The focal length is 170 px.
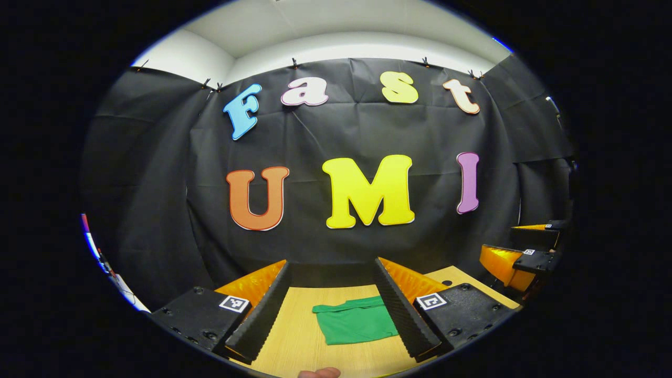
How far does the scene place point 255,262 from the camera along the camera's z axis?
577mm

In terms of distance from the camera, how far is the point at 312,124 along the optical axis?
0.56 meters

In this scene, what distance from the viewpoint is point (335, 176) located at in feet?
1.80

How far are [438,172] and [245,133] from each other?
2.508 feet

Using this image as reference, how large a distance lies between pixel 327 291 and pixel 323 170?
0.56m

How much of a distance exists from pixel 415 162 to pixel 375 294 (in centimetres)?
60.3

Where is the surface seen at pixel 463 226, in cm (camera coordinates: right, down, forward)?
(55.5, 16.9, 55.5)

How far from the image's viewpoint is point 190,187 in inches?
20.58

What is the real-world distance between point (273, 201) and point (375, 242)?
1.334 feet

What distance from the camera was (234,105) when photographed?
1.863ft

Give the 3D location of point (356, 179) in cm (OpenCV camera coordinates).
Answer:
(7.3, -4.4, 55.2)

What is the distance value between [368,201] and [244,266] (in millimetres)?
593

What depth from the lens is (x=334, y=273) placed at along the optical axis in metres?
0.60

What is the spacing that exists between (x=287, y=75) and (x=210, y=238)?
0.90m

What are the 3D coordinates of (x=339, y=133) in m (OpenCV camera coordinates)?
(0.018, -0.229, 0.553)

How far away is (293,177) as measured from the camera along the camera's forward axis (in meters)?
0.56

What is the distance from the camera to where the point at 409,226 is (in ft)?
1.82

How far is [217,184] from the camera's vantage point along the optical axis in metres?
0.56
